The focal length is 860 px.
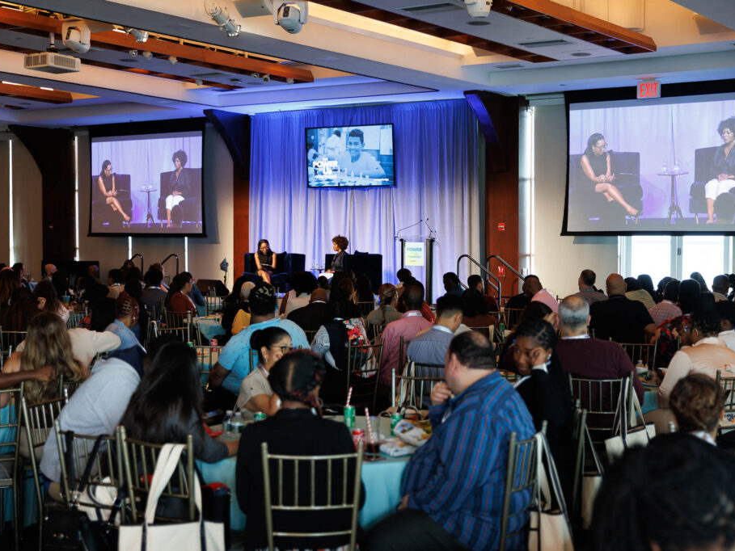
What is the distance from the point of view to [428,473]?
3.27m

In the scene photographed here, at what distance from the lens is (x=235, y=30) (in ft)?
28.5

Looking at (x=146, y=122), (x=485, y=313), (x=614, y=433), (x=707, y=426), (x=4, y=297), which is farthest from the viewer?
(x=146, y=122)

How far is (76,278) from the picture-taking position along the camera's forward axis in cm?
1694

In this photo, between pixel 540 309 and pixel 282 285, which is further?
pixel 282 285

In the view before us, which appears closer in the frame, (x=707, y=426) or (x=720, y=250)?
(x=707, y=426)

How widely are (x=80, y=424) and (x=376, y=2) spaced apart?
5748 millimetres

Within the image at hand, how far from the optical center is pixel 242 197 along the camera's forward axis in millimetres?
16668

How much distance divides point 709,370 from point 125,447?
3355mm

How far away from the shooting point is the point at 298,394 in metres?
3.29

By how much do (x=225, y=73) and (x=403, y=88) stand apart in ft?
9.36

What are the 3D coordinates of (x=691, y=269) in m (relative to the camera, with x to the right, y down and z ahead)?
(4.93, -0.09, 13.00)

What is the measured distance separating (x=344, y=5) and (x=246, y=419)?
213 inches

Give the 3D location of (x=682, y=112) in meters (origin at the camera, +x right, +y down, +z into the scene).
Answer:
(4.61, -2.38, 12.50)

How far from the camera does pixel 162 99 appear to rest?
14350 millimetres

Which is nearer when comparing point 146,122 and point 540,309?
point 540,309

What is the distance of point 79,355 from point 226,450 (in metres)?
2.37

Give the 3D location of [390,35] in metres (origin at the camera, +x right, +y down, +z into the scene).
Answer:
(0.30, -3.09, 11.06)

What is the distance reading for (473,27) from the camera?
9.48 m

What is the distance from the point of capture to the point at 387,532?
10.5 ft

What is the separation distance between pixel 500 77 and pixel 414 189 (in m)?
3.05

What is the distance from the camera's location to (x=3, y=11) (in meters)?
9.36

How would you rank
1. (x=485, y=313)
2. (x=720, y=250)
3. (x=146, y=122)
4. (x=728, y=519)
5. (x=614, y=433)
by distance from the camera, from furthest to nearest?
1. (x=146, y=122)
2. (x=720, y=250)
3. (x=485, y=313)
4. (x=614, y=433)
5. (x=728, y=519)
